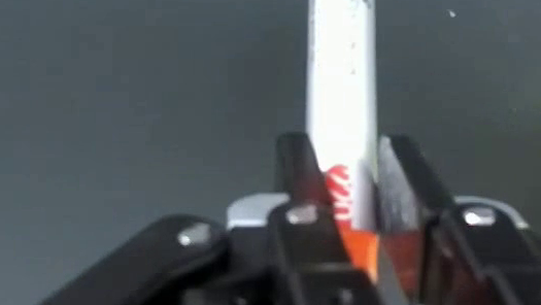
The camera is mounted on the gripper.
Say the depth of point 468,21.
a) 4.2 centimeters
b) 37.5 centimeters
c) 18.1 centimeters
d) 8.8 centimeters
b
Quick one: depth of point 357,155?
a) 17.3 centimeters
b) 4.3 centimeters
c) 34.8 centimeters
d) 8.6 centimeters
a
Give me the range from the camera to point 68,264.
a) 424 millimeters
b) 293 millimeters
a
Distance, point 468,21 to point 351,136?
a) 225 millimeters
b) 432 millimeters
a
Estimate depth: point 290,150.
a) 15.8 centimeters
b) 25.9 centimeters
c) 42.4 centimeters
a
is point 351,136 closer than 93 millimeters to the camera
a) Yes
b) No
b
